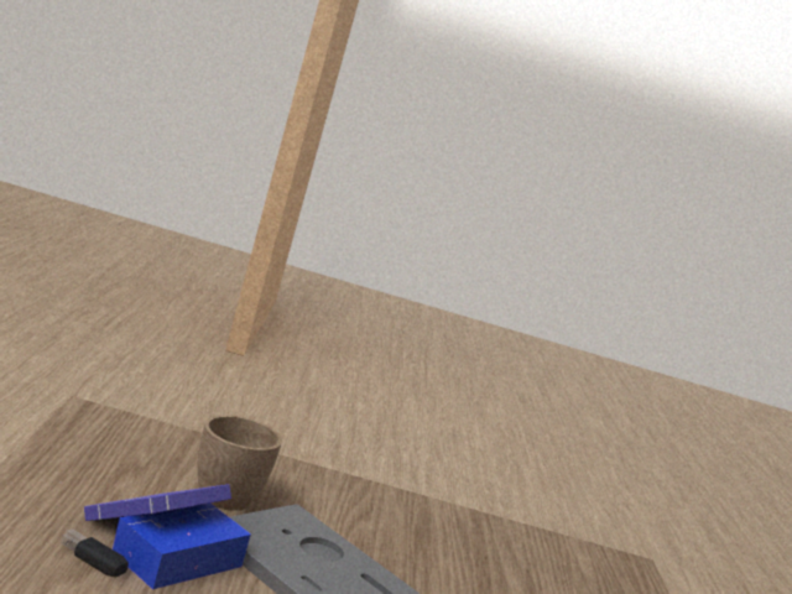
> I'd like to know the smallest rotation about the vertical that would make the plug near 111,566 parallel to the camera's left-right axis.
27°.
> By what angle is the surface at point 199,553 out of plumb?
0°.
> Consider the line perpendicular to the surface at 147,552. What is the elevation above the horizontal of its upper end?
1°.
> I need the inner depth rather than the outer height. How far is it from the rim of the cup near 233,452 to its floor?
5.7 centimetres.
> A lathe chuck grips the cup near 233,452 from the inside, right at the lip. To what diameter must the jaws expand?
5.8 centimetres.
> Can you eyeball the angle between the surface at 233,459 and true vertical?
2°.
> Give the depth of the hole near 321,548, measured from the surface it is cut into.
0.6 centimetres.
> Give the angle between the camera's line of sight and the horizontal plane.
12°.
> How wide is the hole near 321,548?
3.5 centimetres.
